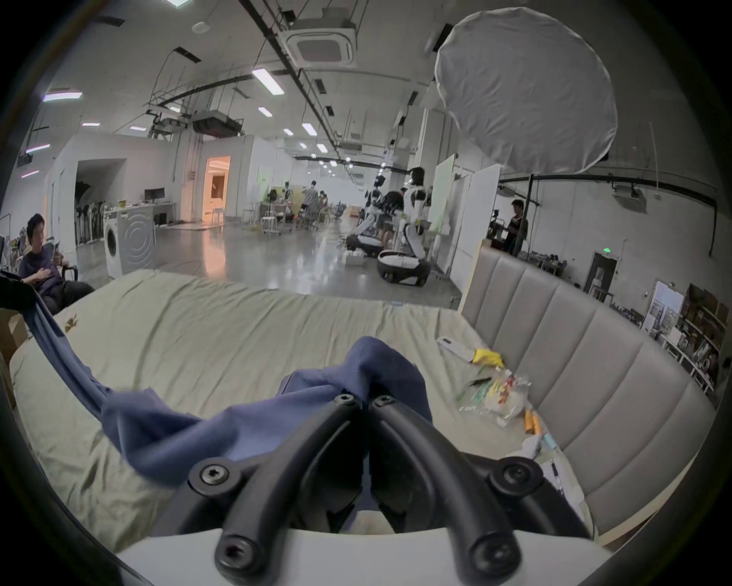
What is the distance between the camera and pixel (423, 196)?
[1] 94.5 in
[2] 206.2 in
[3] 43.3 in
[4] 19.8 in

[1]

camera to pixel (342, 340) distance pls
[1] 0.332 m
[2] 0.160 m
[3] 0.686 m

[3]

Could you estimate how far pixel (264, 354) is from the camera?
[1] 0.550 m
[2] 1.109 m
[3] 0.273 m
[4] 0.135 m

[1]

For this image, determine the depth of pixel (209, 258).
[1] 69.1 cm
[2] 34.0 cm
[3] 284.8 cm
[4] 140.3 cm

[3]

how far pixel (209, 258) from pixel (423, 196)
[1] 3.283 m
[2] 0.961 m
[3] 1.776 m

[1]

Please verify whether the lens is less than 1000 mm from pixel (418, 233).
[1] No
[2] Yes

[1]

